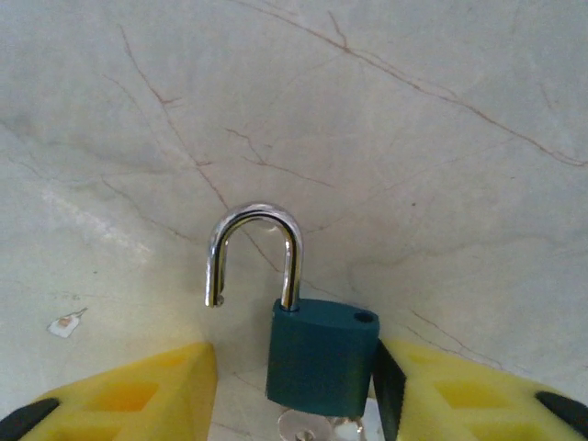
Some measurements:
the tiny white scrap at [67, 322] depth value (mm): 89
the blue padlock at [322, 359] depth value (mm): 80
measured depth of the surface at [430, 367] (mm): 73
